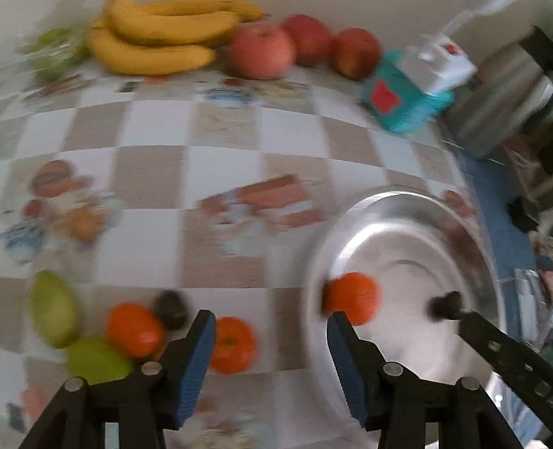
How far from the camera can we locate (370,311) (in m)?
0.173

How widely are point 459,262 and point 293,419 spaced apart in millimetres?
224

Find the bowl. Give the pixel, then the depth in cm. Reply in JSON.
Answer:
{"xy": [358, 216], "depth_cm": 20.5}

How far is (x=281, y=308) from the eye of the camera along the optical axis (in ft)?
0.618

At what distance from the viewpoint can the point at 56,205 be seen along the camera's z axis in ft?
0.570

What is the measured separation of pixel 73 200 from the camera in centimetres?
17.9

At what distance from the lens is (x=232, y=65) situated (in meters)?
0.269

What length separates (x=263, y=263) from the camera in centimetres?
19.8

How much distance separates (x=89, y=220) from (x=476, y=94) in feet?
1.651

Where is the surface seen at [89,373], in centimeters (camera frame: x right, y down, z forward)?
(-10.5, 8.2, 10.9)

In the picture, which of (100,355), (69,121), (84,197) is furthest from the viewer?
(69,121)

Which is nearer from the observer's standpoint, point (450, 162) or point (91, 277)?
point (91, 277)

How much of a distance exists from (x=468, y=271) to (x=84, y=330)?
0.352 m

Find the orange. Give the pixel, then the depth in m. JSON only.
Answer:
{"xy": [353, 298], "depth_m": 0.172}

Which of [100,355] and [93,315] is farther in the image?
[93,315]

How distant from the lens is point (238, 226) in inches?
8.07

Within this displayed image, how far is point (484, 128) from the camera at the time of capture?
0.327 m

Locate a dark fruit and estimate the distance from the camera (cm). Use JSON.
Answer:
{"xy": [171, 309], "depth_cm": 15.1}

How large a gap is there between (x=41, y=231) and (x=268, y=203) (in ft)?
0.638

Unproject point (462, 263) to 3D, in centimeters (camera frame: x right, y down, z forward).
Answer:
(19.8, 3.8, 23.9)
